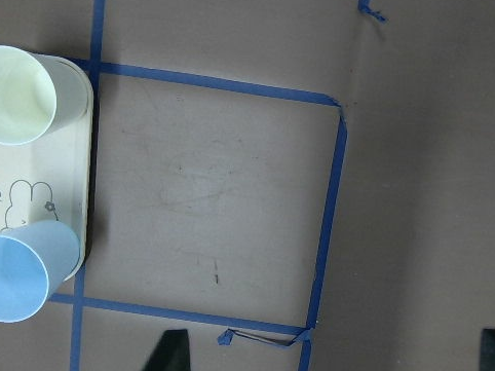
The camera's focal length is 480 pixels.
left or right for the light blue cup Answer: left
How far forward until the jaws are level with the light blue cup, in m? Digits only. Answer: 0.289
